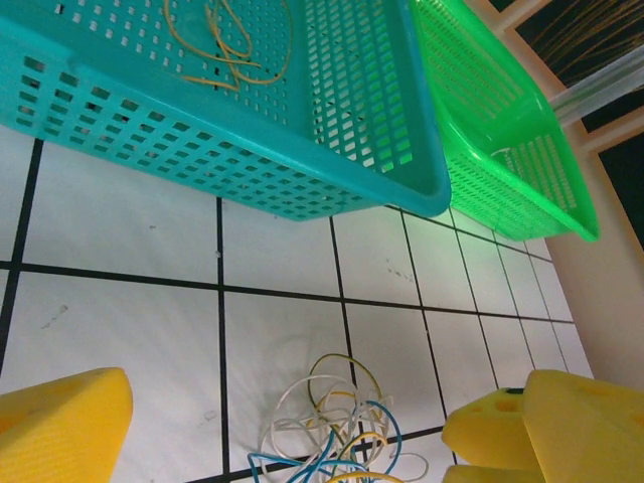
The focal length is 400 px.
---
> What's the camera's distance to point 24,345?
about 16.6 cm
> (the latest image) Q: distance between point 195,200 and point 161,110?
about 12.0 cm
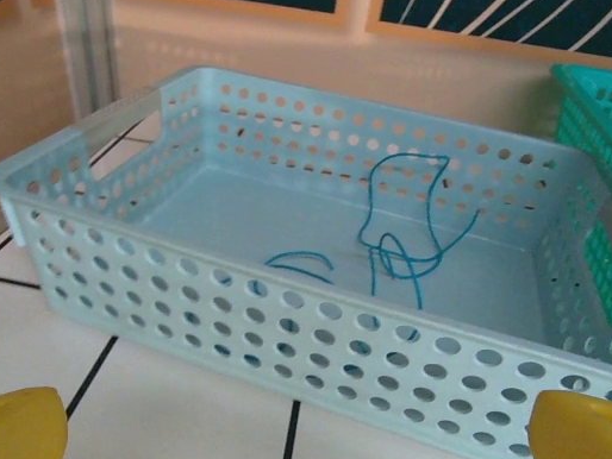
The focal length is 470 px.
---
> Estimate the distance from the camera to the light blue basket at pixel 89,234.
about 19.6 cm
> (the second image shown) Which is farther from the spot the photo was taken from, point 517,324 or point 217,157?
point 217,157
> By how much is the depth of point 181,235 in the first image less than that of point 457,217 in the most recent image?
12.5 cm
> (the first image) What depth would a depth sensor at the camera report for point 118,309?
about 19.5 cm
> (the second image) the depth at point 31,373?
about 21.6 cm
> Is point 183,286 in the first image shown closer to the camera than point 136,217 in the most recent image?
yep
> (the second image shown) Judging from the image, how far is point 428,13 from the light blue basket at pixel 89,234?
about 37.0 cm
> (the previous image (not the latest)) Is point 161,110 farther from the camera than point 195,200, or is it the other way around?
point 195,200
